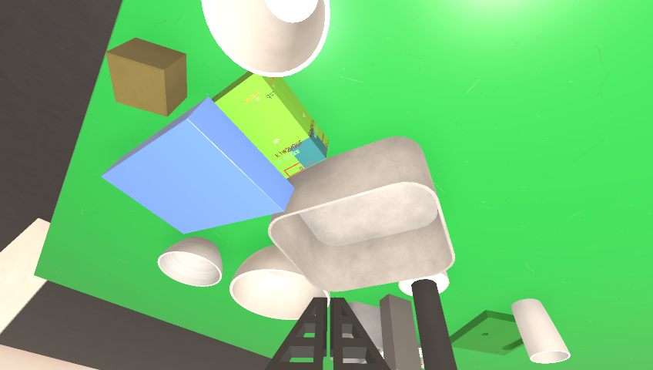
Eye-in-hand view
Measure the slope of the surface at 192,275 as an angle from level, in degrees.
69

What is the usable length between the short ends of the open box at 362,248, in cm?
20

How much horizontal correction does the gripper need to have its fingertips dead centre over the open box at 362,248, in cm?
19

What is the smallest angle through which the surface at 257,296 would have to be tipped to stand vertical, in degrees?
17

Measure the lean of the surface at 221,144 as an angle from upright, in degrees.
15

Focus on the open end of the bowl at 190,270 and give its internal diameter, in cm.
10

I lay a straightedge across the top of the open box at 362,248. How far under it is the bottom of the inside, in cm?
8

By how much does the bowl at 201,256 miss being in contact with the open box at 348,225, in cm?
16

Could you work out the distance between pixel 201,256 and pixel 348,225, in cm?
24

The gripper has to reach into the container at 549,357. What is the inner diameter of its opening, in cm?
6

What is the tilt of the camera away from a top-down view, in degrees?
41

